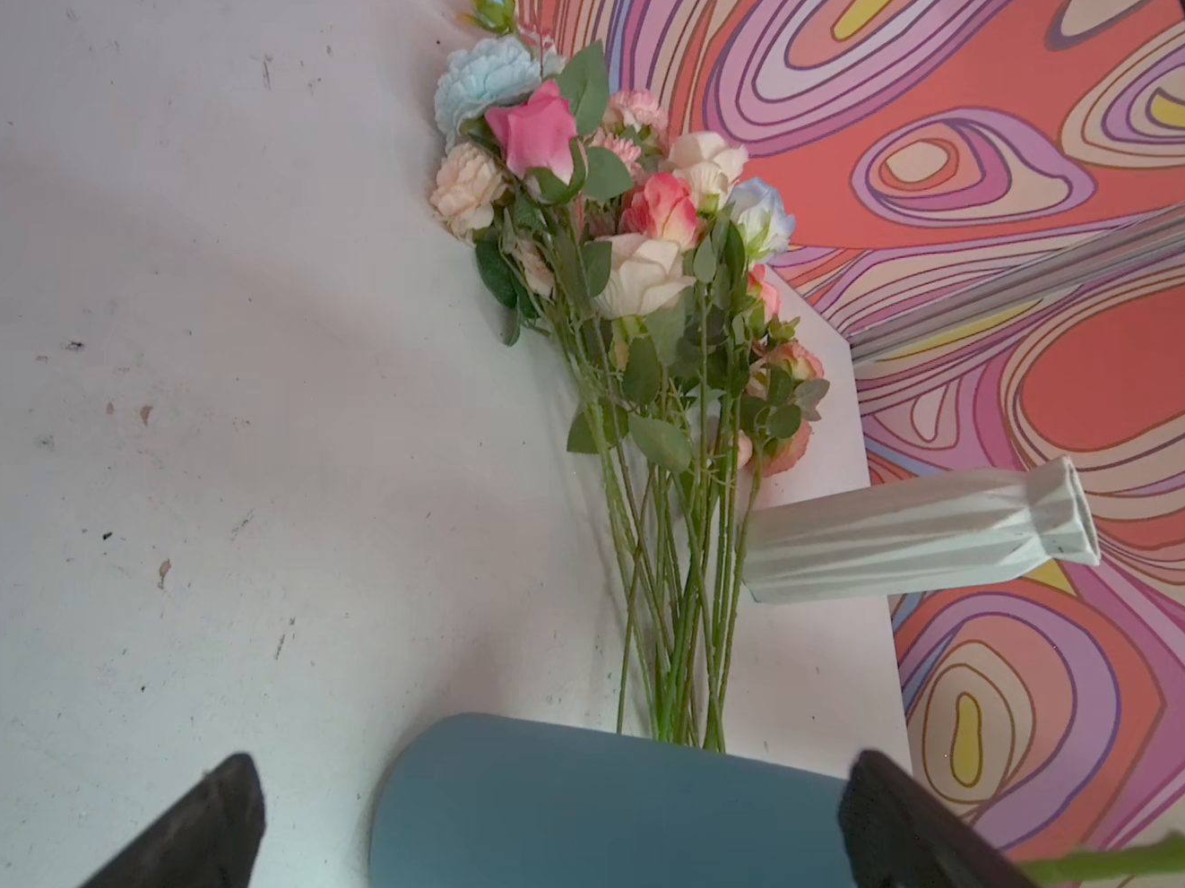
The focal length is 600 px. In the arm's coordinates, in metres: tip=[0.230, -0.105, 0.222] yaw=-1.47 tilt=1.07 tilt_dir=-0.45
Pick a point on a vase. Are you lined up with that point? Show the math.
Vase: at (608, 852)
Going straight down, the gripper lands at: (180, 735)
Gap right in the picture ≈ 0.100 m
Gap up in the picture ≈ -0.032 m
Picture right, in the arm's axes = (cos(yaw), sin(yaw)) = (cos(-1.47), sin(-1.47)) = (0.101, -0.995)
Picture up, in the arm's axes = (-sin(yaw), cos(yaw)) = (0.995, 0.101)
Move = gap right × picture right + gap up × picture up = 0.100 × (0.101, -0.995) + (-0.032) × (0.995, 0.101) = (-0.022, -0.103) m
Target = tip + move = (0.230, -0.105) + (-0.022, -0.103) = (0.208, -0.208) m
Length of the move = √((-0.022)² + (-0.103)²) = 0.105 m
Lined up (within 0.02 m)? 0.105 ≥ 0.02, so no
